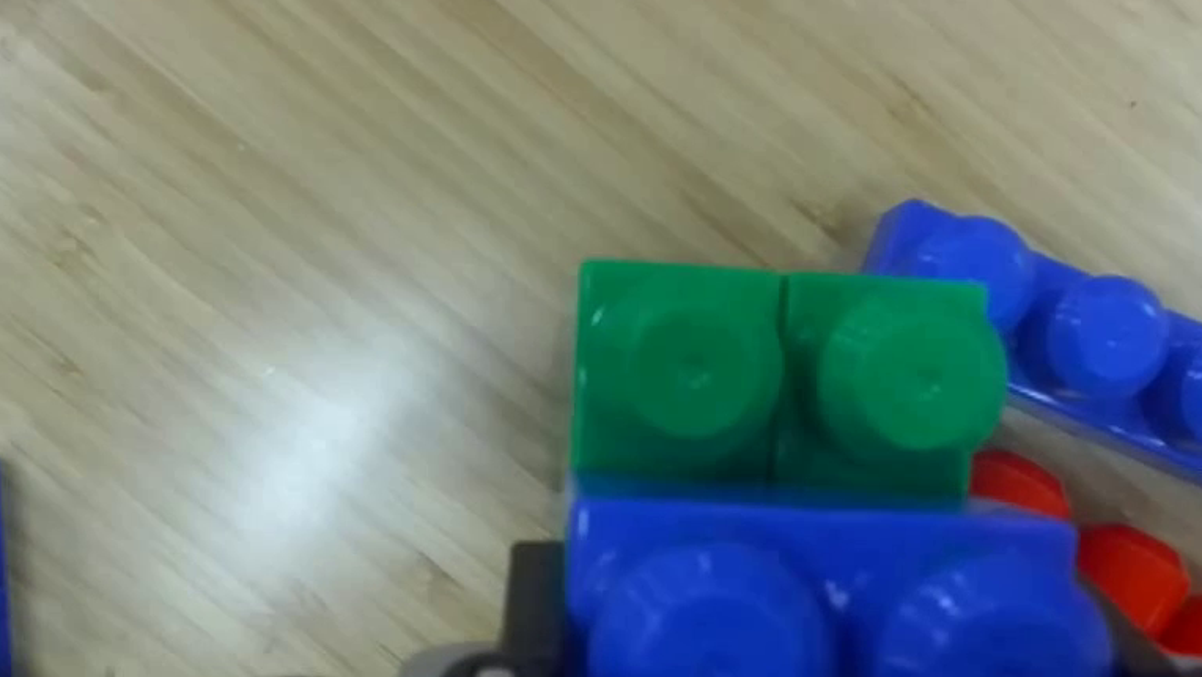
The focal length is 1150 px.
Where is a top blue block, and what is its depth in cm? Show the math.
Pixel: (1194, 395)
Edges: (1114, 444), (1170, 312)
Span in pixels = √((1170 − 1114)² + (444 − 312)²) = 143 px
True span ≈ 3.2 cm
Depth = focal length × true span / span in pixels = 1150 × 3.2 / 143 = 25.7 cm
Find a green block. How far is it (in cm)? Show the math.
Pixel: (894, 348)
Edges: (787, 379), (1004, 395)
Span in pixels = √((1004 − 787)² + (395 − 379)²) = 218 px
True span ≈ 3.0 cm
Depth = focal length × true span / span in pixels = 1150 × 3.0 / 218 = 15.8 cm
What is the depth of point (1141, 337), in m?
0.244
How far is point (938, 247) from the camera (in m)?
0.243
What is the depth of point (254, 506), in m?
0.278
